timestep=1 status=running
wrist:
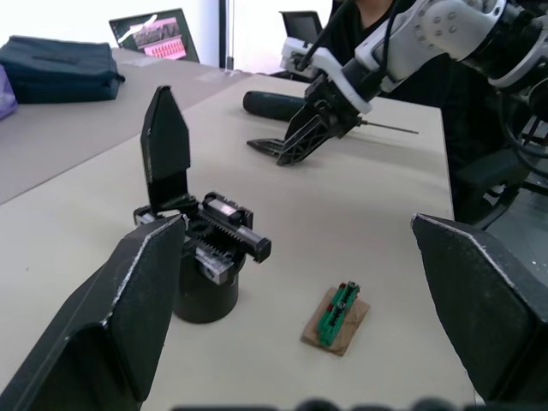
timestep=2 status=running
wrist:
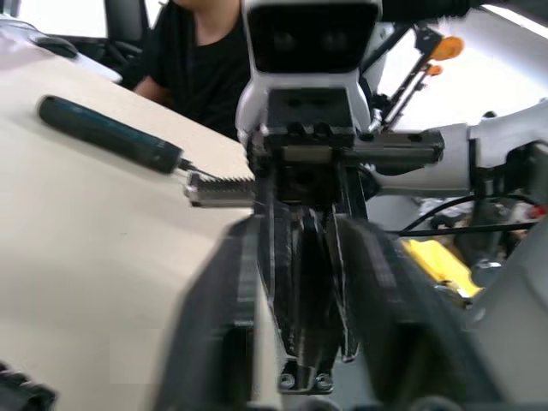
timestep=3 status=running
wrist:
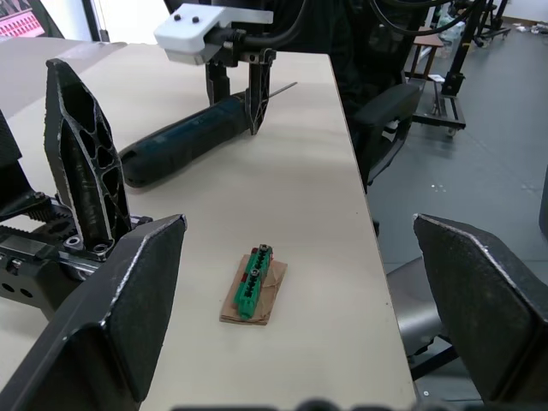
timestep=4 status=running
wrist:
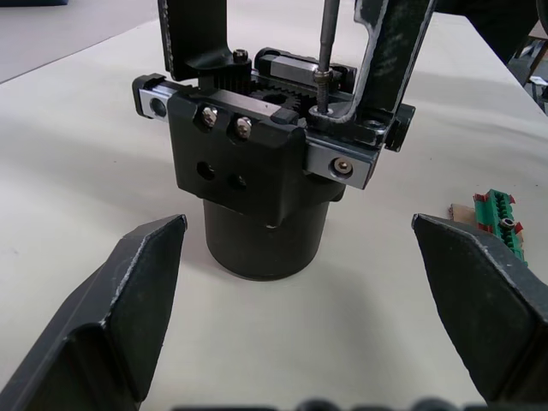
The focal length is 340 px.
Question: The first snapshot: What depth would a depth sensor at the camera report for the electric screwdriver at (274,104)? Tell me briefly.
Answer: Depth: 52.7 cm.

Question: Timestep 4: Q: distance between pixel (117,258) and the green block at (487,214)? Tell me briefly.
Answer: The distance is about 15.1 cm.

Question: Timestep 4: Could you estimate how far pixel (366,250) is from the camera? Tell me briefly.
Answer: Its depth is about 14.3 cm.

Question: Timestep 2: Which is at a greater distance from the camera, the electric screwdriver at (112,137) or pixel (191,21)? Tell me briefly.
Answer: The more distant is pixel (191,21).

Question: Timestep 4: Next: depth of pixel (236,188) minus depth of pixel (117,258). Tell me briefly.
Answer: by 2.2 cm

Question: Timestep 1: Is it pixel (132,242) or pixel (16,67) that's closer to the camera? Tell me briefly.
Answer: Pixel (132,242) is the nearer one.

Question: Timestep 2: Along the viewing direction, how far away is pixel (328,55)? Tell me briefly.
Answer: That's 13.5 cm.

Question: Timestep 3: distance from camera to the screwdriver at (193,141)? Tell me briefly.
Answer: Roughly 32.4 cm.

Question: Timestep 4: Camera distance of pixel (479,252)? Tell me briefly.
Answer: 7.2 cm from the camera.

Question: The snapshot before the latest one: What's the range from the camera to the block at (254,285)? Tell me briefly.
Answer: It's about 20.4 cm away.

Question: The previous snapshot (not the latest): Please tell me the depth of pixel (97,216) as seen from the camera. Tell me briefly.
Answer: Maybe 13.9 cm.

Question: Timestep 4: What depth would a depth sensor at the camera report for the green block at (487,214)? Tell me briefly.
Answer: Roughly 14.9 cm from the viewpoint.

